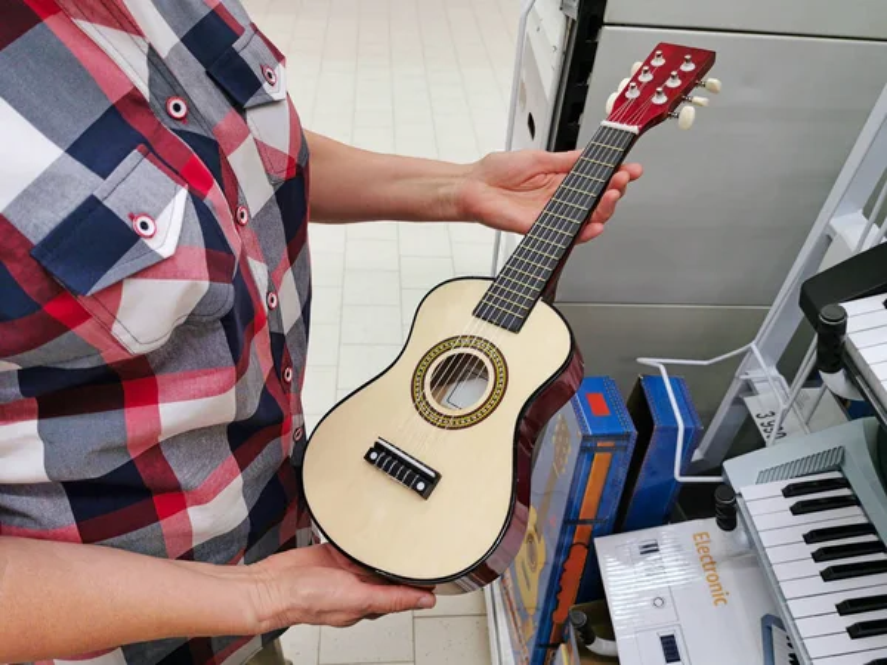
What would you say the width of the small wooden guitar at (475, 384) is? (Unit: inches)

Approximately 6.4 inches

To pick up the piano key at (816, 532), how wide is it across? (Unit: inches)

Approximately 0.7 inches

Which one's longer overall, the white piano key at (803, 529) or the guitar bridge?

The white piano key

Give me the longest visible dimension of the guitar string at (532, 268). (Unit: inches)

Approximately 18.1 inches

